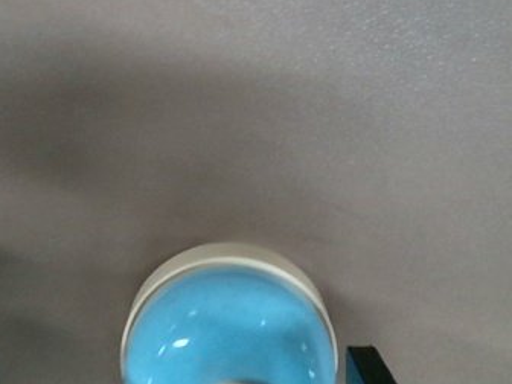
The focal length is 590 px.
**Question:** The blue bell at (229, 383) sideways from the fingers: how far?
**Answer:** 1.5 cm to the right.

